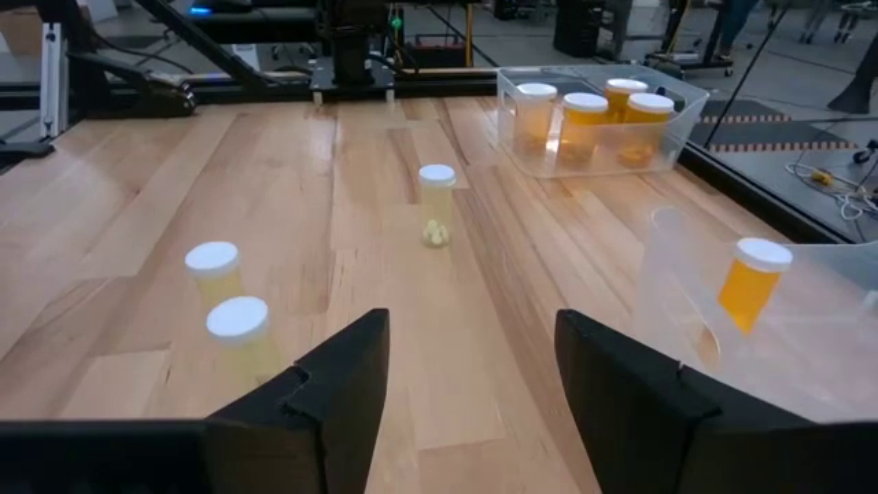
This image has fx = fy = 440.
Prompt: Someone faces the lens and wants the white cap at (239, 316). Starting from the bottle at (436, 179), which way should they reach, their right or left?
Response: Right.

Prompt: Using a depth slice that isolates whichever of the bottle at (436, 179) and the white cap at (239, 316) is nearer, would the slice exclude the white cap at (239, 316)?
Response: No.

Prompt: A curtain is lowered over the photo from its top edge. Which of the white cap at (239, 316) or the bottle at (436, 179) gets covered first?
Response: The bottle.

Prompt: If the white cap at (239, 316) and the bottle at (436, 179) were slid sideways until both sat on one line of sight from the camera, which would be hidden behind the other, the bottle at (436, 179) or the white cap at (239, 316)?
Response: The bottle.

